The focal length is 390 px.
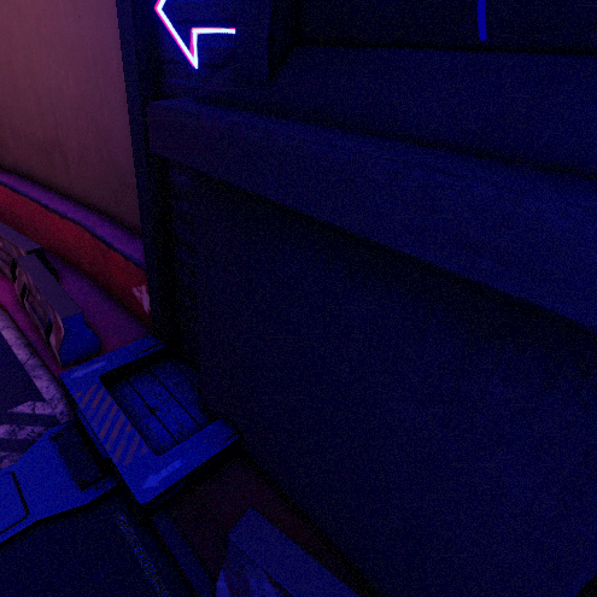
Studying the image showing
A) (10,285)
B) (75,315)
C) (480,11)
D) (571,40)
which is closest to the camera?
(571,40)

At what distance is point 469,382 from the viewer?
240 centimetres

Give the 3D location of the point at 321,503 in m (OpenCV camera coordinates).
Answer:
(0.21, 2.05, 4.05)

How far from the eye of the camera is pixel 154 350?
19.8 ft

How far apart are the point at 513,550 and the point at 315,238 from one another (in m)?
2.38

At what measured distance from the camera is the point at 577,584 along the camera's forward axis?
2388 millimetres

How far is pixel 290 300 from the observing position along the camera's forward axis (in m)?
3.32

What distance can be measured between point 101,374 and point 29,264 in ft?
9.63

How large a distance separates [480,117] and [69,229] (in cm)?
831

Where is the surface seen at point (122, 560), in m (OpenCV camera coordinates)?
(-1.81, 2.65, 4.01)

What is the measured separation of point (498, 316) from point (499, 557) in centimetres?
170

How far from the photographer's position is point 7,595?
3.65 meters

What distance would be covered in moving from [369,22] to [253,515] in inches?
155

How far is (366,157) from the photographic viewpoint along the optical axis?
2046mm

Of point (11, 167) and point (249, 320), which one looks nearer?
point (249, 320)

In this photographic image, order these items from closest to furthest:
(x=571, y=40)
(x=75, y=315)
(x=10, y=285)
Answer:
(x=571, y=40)
(x=75, y=315)
(x=10, y=285)

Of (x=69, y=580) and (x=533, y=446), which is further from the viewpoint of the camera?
(x=69, y=580)

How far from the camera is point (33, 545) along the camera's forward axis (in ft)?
13.2

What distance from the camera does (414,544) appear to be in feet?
10.7

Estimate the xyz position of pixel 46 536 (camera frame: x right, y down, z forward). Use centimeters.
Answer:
(-267, 249, 410)

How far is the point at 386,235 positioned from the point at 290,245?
1.12m

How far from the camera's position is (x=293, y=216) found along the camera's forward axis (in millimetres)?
2944

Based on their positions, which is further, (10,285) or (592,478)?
(10,285)
